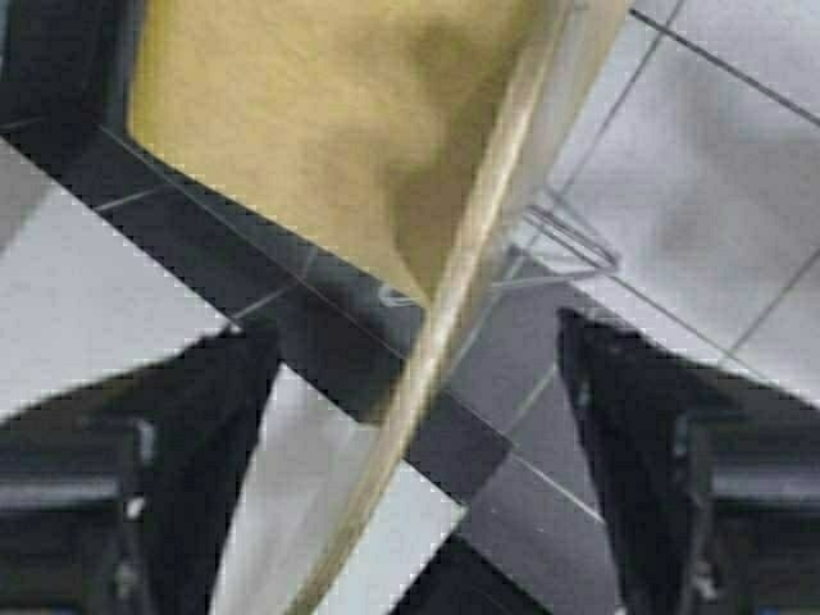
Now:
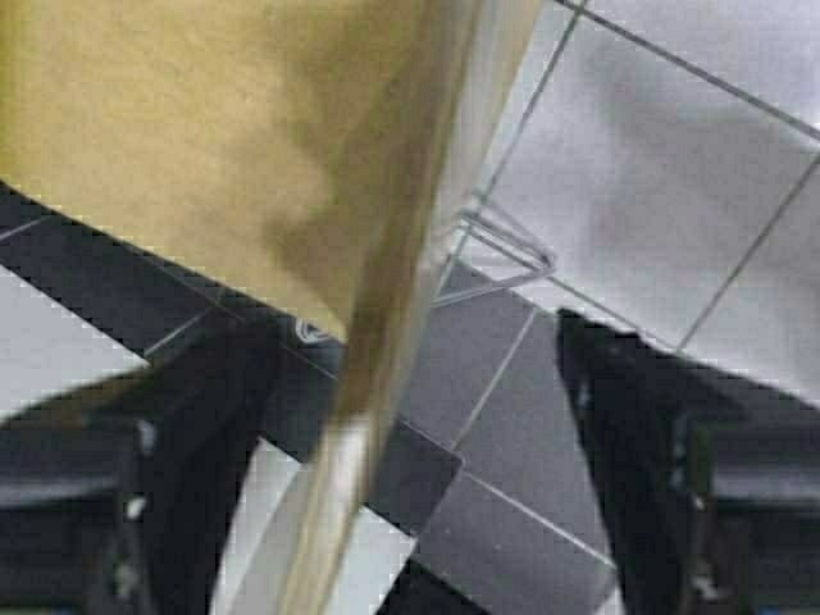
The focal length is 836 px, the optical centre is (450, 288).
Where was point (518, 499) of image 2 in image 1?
[564, 486]
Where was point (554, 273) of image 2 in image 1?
[617, 273]
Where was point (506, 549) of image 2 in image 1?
[548, 533]
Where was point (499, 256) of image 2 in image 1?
[569, 255]
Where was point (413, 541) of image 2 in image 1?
[462, 510]
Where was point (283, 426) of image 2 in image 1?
[353, 393]
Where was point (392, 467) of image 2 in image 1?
[449, 442]
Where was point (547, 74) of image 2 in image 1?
[629, 87]
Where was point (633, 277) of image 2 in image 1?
[692, 282]
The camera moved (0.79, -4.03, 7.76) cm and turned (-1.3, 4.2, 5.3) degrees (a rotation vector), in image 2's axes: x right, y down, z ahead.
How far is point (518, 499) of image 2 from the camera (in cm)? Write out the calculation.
In image 1: (564, 486)
Lens distortion: small
With the camera's turn undone = (564, 486) rotated by (1.3, -4.2, -5.3) degrees = (518, 456)
Disparity in y = 456 − 499 = -43 px
Pixels from centre = 456 − 288 = 168 px
Depth = (focal length × move down − pixels from centre × move ahead) ÷ disparity = (836 × (-4.03) − 168 × 7.76) ÷ (-43) = (-3369.08 − 1303.68) ÷ (-43) = -4672.76 ÷ (-43) = 108.7 cm
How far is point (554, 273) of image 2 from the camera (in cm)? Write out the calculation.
In image 1: (617, 273)
Lens distortion: small
With the camera's turn undone = (617, 273) rotated by (1.3, -4.2, -5.3) degrees = (551, 242)
Disparity in y = 242 − 273 = -31 px
Pixels from centre = 242 − 288 = -46 px
Depth = (focal length × move down − pixels from centre × move ahead) ÷ disparity = (836 × (-4.03) − (-46) × 7.76) ÷ (-31) = (-3369.08 − (-356.96)) ÷ (-31) = -3012.12 ÷ (-31) = 97.2 cm
